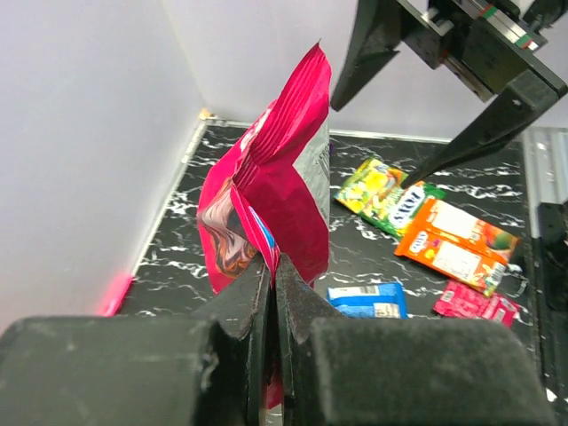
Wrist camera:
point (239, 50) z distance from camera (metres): 0.754
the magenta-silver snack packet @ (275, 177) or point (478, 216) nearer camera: magenta-silver snack packet @ (275, 177)
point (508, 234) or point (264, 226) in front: point (264, 226)
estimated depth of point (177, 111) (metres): 0.814
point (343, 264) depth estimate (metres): 0.633
